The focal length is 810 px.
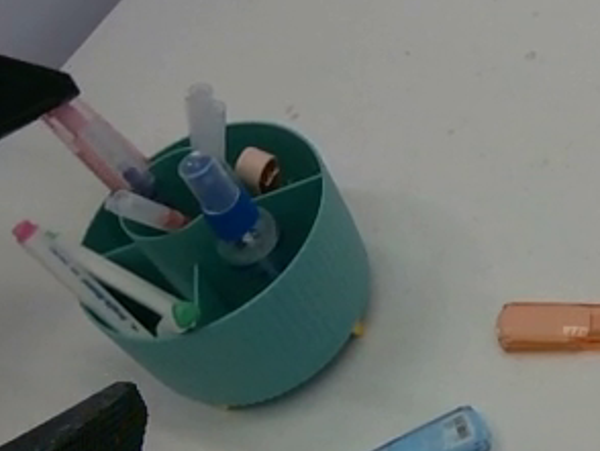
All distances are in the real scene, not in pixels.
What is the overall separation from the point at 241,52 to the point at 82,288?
346 mm

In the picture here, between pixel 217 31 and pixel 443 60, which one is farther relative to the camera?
pixel 217 31

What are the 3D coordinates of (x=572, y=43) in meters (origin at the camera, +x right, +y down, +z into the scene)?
(0.190, -0.126, 0.552)

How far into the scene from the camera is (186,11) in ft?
2.607

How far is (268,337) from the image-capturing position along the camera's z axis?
0.398 meters

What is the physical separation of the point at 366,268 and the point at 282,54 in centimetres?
28.5

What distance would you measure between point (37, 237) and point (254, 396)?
0.136m

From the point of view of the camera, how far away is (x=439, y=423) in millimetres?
390

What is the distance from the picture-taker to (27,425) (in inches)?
20.64

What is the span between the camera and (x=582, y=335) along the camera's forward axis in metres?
0.391

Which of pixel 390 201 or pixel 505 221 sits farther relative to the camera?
pixel 390 201

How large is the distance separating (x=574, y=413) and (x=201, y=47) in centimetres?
49.3

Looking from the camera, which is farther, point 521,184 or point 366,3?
point 366,3

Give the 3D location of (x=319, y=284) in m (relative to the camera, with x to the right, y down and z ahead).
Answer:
(0.010, 0.030, 0.404)

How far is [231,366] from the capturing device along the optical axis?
406 mm

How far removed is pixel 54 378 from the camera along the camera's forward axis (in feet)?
1.782

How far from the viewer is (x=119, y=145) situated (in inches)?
16.86

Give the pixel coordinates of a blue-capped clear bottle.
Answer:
(219, 190)
